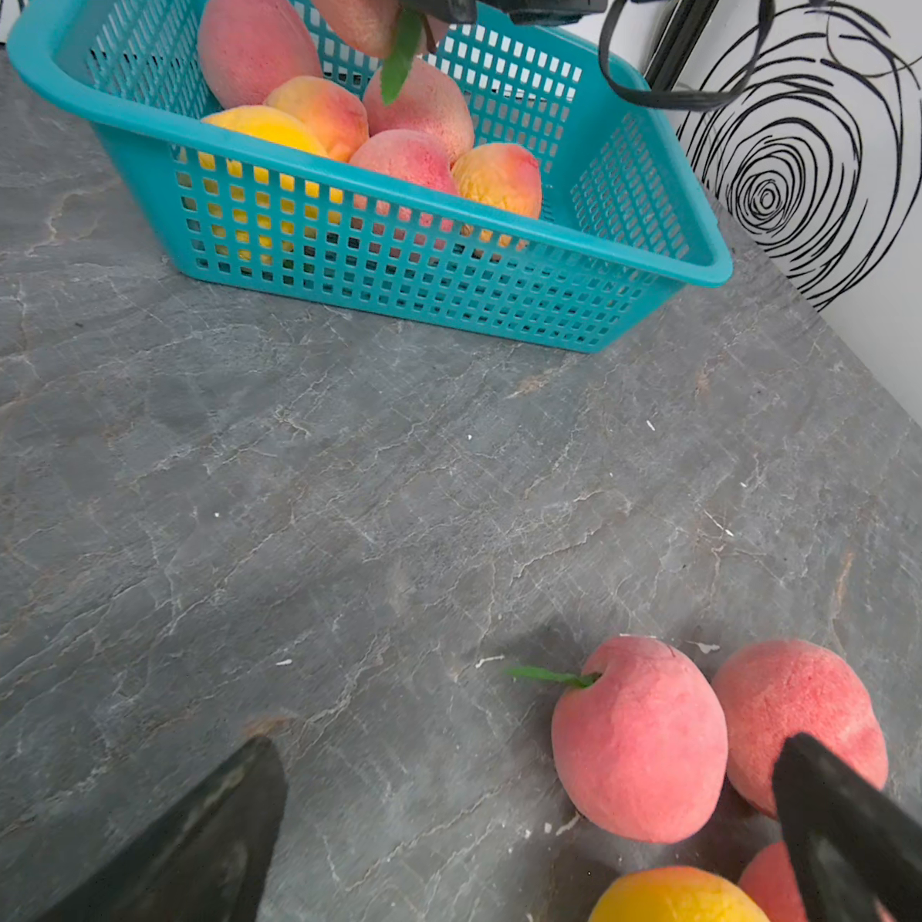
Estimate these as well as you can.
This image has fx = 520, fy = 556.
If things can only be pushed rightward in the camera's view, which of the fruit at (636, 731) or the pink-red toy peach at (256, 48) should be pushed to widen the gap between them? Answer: The fruit
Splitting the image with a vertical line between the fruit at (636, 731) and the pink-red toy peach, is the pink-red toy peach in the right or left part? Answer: Left
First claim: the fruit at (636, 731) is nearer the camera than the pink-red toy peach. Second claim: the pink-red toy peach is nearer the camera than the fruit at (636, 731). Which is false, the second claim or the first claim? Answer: The second claim
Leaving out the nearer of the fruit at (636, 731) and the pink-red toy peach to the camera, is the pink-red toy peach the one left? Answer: Yes
